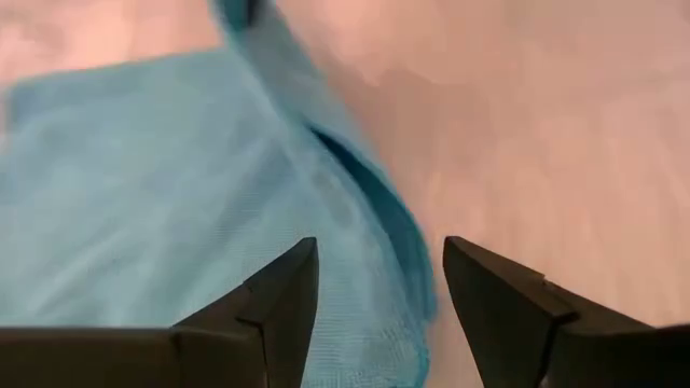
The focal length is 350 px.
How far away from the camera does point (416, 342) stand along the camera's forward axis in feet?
0.483

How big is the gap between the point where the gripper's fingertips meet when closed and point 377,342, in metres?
0.059

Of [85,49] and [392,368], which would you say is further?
[85,49]

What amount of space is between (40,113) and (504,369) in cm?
32.7

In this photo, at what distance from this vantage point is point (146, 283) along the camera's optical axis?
18.7 centimetres

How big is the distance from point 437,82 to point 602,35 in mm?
87

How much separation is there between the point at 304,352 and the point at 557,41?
199 millimetres

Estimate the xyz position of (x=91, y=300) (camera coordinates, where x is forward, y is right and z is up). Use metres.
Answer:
(0.191, -0.142, -0.057)

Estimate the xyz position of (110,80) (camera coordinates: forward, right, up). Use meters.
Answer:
(0.248, -0.171, 0.085)

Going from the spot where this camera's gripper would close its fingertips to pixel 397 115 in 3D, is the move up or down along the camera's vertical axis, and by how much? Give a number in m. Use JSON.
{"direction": "up", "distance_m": 0.064}

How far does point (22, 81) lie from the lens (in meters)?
0.266

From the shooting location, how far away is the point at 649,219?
0.144 metres

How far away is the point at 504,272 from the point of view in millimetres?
79

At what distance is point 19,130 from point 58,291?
134mm

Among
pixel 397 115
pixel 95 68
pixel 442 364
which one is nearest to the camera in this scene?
pixel 442 364

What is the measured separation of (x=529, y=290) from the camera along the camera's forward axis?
0.230 ft

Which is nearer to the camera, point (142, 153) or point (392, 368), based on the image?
point (392, 368)

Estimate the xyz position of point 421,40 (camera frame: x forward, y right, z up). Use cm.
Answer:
(20.5, 4.3, 9.3)

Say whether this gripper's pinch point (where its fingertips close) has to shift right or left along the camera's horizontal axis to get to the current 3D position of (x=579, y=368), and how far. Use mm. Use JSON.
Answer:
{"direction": "right", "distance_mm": 25}

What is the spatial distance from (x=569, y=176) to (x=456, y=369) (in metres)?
0.099

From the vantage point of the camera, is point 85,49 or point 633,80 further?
point 85,49

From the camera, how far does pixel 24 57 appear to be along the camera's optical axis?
11.17 inches

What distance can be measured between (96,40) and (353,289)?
284 millimetres

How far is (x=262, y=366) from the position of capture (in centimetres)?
6.0

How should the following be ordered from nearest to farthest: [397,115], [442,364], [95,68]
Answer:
1. [442,364]
2. [397,115]
3. [95,68]

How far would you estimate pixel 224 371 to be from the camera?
0.046m

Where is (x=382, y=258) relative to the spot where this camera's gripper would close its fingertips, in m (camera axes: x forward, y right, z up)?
(0.053, 0.006, -0.009)
